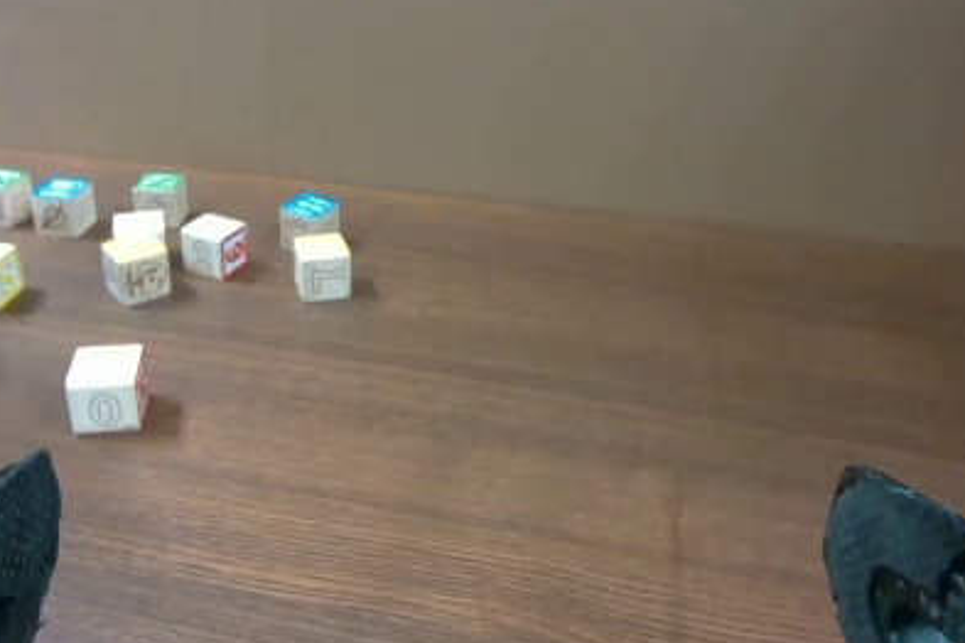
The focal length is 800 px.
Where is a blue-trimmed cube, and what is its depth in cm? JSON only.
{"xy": [313, 212], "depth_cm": 53.0}
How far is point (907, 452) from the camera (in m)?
0.388
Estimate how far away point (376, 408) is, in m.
0.397
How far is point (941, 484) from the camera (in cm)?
37.0
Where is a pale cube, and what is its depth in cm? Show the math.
Position in the image: (104, 384)
Edges: (105, 348), (110, 431)
Span in pixels = sqrt((110 - 105)^2 + (431 - 348)^2) = 83 px
Actual span ≈ 3.8 cm
Depth = focal length * actual span / span in pixels = 800 * 3.8 / 83 = 36.6 cm
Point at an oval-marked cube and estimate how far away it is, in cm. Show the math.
Position in the image: (214, 236)
Edges: (182, 246), (246, 246)
Span in pixels = 246 - 182 = 64 px
Actual span ≈ 3.9 cm
Depth = focal length * actual span / span in pixels = 800 * 3.9 / 64 = 48.8 cm
